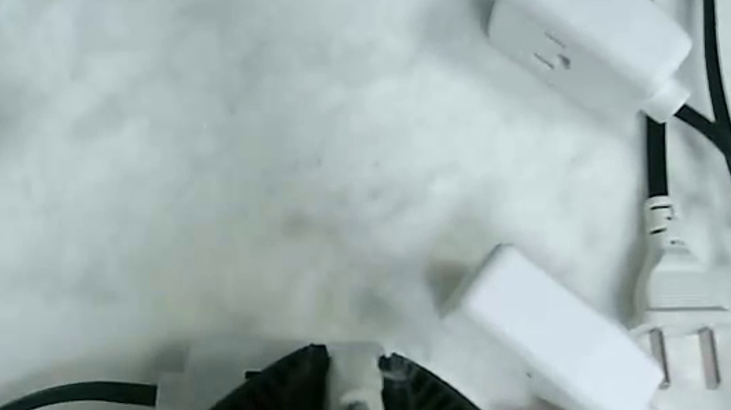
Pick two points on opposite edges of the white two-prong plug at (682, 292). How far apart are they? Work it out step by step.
True span ≈ 2.3 cm
Edges: (636, 290), (721, 295)
Span in the image = sqrt((721 - 636)^2 + (295 - 290)^2) = 85 px
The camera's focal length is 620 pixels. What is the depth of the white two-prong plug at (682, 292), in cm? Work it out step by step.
Depth = focal length * true span / span in the image = 620 * 2.3 / 85 = 16.8 cm
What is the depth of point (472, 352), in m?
0.170
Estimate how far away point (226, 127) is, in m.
0.185
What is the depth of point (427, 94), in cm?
18.9
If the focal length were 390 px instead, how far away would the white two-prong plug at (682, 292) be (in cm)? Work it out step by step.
Depth = focal length * true span / span in the image = 390 * 2.3 / 85 = 10.6 cm
